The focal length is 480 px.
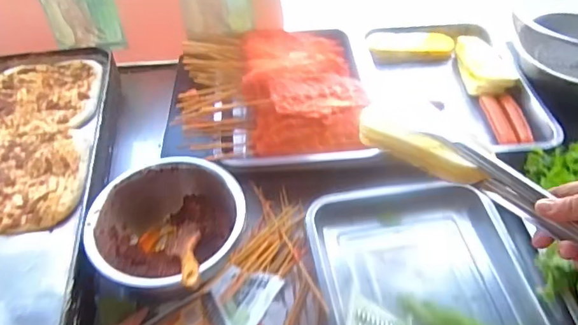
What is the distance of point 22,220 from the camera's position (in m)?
0.64

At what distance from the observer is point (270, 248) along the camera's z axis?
0.65 m

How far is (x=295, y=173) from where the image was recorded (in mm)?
753

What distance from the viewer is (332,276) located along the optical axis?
627 millimetres

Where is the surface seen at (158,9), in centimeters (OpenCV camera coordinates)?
(-24.8, -29.1, 91.7)

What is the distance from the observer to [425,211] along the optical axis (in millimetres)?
704

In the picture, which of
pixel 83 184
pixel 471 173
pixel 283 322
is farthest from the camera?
pixel 83 184

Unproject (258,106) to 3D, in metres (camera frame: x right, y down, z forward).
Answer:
(-0.045, -0.085, 0.725)

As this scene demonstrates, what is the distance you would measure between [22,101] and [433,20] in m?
0.77

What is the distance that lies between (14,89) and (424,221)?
28.13 inches

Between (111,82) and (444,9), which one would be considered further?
(444,9)

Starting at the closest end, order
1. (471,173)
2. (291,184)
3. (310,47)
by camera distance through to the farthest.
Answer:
(471,173)
(291,184)
(310,47)

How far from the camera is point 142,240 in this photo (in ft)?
2.22

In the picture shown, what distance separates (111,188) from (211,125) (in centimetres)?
17.5

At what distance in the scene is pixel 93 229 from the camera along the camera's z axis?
1.968ft

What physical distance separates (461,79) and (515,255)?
373mm

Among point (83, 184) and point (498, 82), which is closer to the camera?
point (83, 184)

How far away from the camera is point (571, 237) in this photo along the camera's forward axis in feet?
1.42

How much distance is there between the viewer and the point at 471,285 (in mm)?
623

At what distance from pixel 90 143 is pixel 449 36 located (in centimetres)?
67.4

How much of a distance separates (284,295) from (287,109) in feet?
0.87

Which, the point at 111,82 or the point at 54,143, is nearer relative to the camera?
the point at 54,143

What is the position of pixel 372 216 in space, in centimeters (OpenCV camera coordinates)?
(12.1, 7.9, 70.2)
